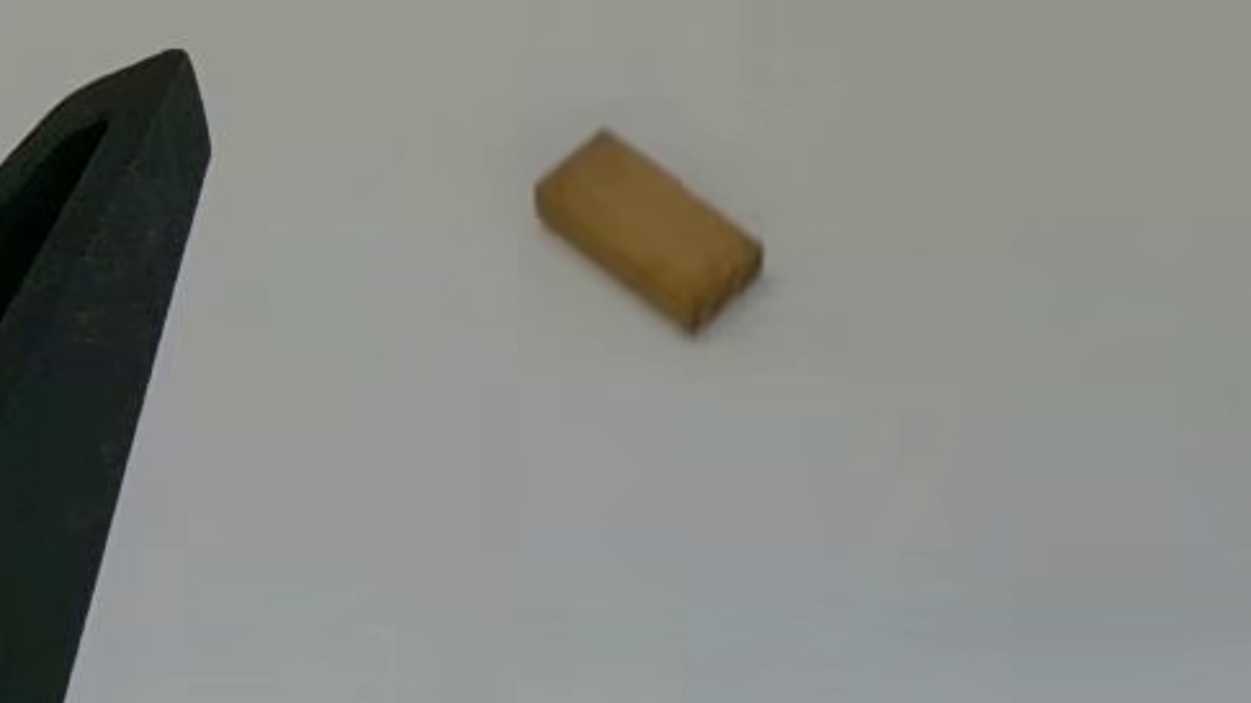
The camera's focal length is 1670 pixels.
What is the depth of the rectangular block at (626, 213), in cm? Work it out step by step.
True size: about 6.0 cm
Endpoints: (559, 163), (734, 294)
Size in the image = sqrt((734 - 559)^2 + (294 - 163)^2) = 219 px
Distance = focal length * true size / size in the image = 1670 * 6.0 / 219 = 45.8 cm
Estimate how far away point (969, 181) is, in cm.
46.7
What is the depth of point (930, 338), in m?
0.44
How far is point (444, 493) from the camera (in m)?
0.41
